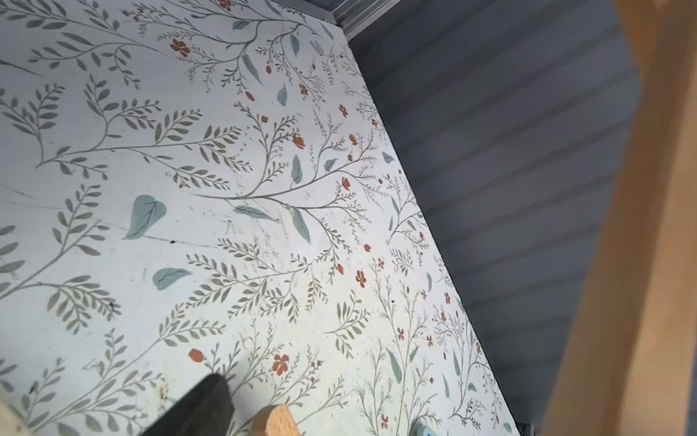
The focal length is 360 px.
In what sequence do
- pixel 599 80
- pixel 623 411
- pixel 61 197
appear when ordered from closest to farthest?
pixel 623 411, pixel 61 197, pixel 599 80

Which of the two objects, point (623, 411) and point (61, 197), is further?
point (61, 197)

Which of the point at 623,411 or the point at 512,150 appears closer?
the point at 623,411

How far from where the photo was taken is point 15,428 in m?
0.157

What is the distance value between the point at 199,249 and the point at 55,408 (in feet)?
0.333

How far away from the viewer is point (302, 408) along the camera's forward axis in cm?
29.1

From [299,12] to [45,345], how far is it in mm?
425

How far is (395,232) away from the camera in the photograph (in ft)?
1.573

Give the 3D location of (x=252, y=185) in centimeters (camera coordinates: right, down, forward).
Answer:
(-7.8, -2.7, 32.2)

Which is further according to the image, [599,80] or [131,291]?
[599,80]

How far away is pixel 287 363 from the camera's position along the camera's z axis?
293mm

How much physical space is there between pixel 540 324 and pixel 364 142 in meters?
0.387

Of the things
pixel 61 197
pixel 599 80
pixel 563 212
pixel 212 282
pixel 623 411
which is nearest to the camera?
pixel 623 411

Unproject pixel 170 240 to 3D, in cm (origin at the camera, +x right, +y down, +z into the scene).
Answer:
(-11.2, 1.2, 25.5)

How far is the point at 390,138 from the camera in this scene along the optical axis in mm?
604

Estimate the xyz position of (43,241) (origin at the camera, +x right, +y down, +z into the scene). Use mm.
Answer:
(-150, 9, 207)

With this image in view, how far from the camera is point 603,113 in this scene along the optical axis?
441 millimetres

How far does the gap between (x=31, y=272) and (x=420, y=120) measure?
491mm

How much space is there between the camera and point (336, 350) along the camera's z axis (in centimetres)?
33.5

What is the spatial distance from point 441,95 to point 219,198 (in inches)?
15.33

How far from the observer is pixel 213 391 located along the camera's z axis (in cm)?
9.8

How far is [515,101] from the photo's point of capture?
0.492 m

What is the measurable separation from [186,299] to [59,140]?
0.110m
